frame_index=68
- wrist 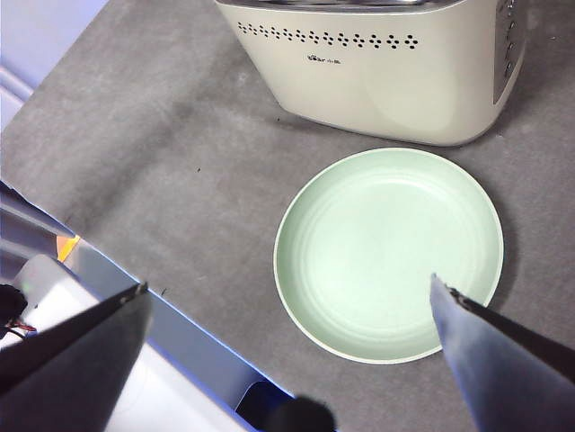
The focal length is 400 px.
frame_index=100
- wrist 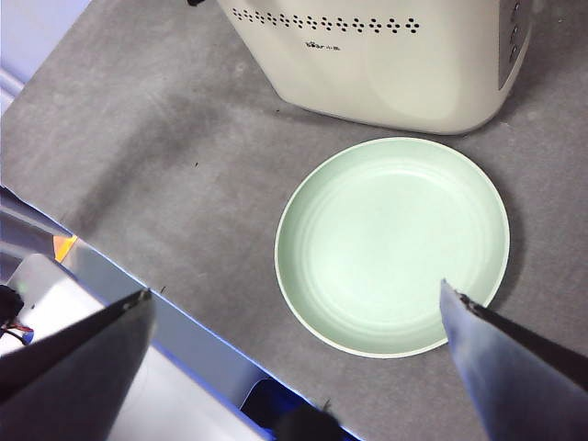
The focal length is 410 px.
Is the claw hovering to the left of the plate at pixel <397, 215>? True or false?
true
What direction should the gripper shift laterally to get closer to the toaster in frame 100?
right
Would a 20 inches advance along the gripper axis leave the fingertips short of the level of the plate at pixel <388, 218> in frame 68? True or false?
false
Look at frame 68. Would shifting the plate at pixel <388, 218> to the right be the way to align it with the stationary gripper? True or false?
false
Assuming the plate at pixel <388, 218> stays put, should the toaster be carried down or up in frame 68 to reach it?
down
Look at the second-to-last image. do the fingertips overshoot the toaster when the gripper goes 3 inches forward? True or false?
false
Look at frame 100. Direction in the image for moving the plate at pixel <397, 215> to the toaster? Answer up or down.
up
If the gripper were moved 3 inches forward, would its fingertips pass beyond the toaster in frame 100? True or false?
false
